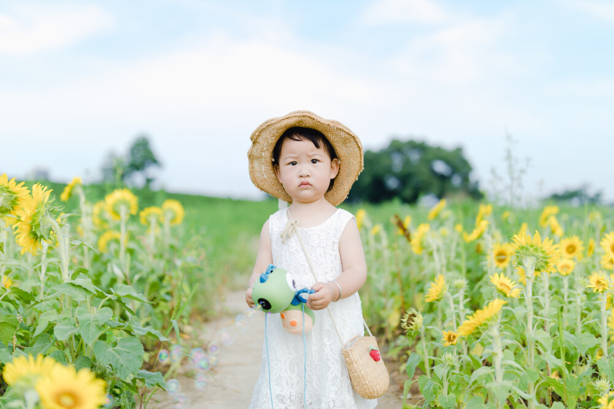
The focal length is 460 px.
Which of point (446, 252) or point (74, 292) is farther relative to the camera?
point (446, 252)

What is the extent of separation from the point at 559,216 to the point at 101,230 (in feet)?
16.8

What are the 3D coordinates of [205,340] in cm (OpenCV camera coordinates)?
(-75, 101, 344)

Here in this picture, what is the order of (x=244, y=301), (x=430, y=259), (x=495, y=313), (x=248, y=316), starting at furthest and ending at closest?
(x=244, y=301)
(x=430, y=259)
(x=248, y=316)
(x=495, y=313)

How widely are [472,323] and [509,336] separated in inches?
27.5

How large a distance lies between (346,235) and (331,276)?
7.5 inches

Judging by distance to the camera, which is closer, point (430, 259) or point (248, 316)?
point (248, 316)

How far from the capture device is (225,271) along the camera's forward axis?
15.0 ft

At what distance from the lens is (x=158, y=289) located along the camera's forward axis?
10.0 feet

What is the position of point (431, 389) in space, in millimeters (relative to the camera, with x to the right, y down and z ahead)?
(488, 722, 1811)

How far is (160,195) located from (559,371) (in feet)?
11.3

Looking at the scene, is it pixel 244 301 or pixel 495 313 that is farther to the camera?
pixel 244 301

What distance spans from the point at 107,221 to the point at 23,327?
164 cm

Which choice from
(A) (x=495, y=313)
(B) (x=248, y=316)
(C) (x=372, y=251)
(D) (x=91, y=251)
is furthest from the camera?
(C) (x=372, y=251)

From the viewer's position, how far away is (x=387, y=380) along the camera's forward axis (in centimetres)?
195

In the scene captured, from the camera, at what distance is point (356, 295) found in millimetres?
2131

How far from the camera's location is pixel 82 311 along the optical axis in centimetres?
155

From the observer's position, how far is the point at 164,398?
244 cm

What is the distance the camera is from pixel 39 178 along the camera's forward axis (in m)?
4.09

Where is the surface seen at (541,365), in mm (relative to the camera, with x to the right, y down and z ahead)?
(906, 625, 1793)

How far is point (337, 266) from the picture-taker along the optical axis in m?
2.07

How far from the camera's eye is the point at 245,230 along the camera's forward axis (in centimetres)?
1035

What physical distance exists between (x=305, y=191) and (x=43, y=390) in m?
1.28
